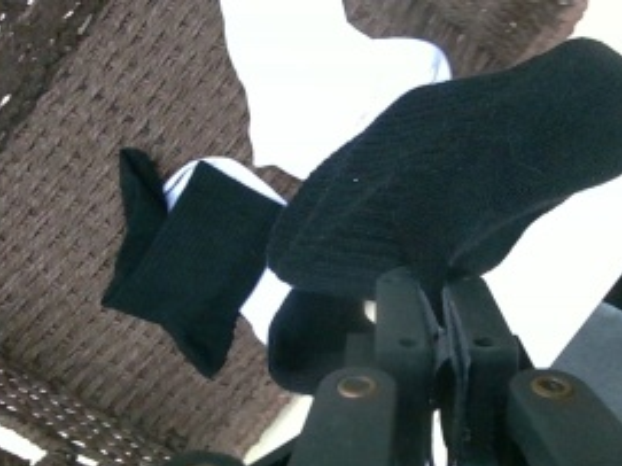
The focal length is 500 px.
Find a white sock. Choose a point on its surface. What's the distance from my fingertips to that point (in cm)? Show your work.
Where the fingertips would meet: at (421, 308), depth ≈ 11.4 cm
White sock: at (322, 74), depth ≈ 33.1 cm
Forward = object depth − fingertip depth = 33.1 − 11.4 = 21.7 cm
Right of the fingertips ≈ -4.7 cm
Down from the fingertips ≈ -14.1 cm
Straight-line distance = √(forward² + right² + down²) = √(21.7² + (-4.7)² + (-14.1)²) = 26.3 cm
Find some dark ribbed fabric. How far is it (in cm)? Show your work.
Pixel: (191, 265)
Edge pixels: (164, 327), (205, 164)
Span in pixels = √((205 − 164)² + (327 − 164)²) = 168 px
True span ≈ 11.5 cm
Depth = focal length × true span ÷ span in pixels = 500 × 11.5 ÷ 168 = 34.2 cm
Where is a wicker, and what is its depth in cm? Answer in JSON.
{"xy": [76, 79], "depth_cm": 33.4}
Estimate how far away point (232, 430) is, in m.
0.382
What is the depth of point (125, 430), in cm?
36.1
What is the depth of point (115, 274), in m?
0.326
